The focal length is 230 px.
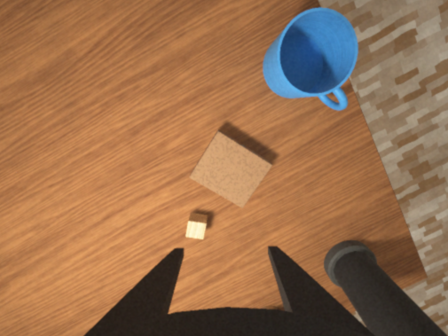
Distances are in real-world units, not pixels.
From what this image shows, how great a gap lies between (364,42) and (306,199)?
91.2 centimetres

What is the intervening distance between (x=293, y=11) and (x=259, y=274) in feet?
1.43

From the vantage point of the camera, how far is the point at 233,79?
0.33 metres

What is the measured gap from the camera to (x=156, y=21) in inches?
12.23

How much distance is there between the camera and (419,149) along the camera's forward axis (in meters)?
1.05

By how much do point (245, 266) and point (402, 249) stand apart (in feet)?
0.97

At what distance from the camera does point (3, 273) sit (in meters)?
0.42

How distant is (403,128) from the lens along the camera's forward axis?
3.355 ft

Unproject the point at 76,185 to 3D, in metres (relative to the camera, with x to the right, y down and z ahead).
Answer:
(-0.235, 0.026, 0.374)

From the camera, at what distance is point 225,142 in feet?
1.09

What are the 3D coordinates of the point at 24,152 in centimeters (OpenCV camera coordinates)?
(-30.6, -2.6, 35.9)

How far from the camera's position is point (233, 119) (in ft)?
1.15

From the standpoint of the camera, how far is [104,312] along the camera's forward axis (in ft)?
1.46

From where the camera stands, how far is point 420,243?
119.3 cm

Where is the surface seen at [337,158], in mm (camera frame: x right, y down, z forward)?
(189, -15, 369)
